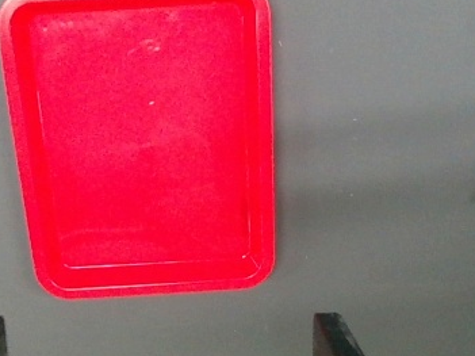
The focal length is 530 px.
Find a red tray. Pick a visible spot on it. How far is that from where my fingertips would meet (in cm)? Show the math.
Where the fingertips would meet: at (162, 349), depth ≈ 16.4 cm
Red tray: at (138, 83), depth ≈ 54.9 cm
Ahead = object depth − fingertip depth = 54.9 − 16.4 = 38.5 cm
Right of the fingertips ≈ -4.9 cm
Down from the fingertips ≈ -13.3 cm
Distance = √(ahead² + right² + down²) = √(38.5² + (-4.9)² + (-13.3)²) = 41.0 cm
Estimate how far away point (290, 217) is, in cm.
59.5
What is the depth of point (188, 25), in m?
0.534
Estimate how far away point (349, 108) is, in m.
0.562
